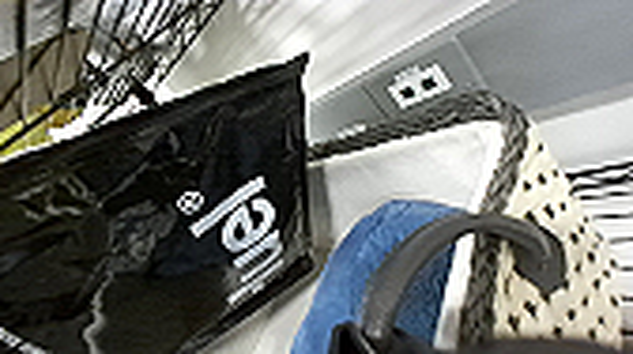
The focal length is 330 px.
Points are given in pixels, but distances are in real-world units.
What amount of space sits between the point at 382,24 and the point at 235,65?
289mm

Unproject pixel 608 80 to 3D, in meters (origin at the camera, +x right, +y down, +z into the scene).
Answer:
(0.279, -0.092, 0.302)

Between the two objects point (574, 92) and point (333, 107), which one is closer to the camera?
point (574, 92)

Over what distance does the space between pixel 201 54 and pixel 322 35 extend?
26.7 centimetres

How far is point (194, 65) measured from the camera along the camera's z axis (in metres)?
0.650

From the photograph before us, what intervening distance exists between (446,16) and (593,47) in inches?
5.57

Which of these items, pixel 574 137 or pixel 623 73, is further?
pixel 574 137

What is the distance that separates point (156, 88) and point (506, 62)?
664 millimetres

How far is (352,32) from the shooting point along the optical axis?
1.436 ft

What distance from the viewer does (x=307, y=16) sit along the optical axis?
1.493ft

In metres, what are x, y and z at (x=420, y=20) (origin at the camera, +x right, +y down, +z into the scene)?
(0.132, -0.187, 0.385)

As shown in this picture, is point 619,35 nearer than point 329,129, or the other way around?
point 619,35

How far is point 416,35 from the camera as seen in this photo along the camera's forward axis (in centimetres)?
40.0

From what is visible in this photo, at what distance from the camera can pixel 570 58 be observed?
0.993 ft

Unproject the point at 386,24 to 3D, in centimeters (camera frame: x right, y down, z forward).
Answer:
(9.8, -19.4, 40.9)

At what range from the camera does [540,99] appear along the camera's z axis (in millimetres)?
342

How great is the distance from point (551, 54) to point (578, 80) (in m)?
0.039

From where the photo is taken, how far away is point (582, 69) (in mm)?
305

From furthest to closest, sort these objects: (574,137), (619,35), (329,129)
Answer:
(329,129), (574,137), (619,35)

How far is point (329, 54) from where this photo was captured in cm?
48.0

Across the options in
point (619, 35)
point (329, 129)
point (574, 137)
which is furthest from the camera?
point (329, 129)

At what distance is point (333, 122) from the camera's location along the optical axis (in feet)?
1.681

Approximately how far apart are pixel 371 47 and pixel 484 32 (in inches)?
6.02
